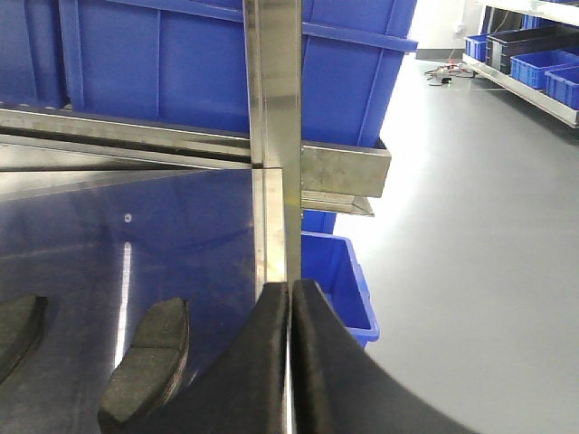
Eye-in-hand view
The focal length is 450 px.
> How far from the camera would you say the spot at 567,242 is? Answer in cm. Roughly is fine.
184 cm
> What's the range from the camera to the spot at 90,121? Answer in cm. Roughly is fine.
58 cm
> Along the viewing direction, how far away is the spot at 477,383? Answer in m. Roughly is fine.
1.25 m
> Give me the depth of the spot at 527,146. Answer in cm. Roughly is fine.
265 cm
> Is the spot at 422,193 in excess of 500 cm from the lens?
no
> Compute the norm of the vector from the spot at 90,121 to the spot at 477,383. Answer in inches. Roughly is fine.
47 in
